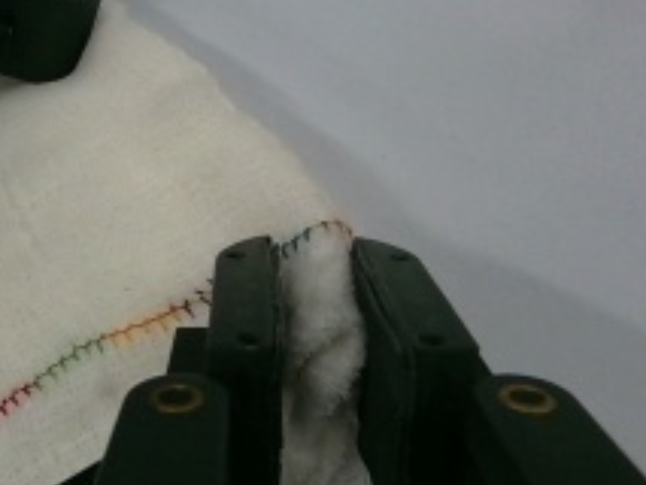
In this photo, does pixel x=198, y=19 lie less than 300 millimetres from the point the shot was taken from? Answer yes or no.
Yes.
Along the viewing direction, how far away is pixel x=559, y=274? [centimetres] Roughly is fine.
Approximately 11 centimetres.
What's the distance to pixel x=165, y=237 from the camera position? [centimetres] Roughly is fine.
Approximately 11 centimetres.
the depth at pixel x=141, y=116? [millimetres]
Approximately 134 millimetres.
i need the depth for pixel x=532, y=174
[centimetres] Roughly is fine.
Approximately 12 centimetres.
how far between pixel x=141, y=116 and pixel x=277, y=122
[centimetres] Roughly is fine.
Approximately 3 centimetres.
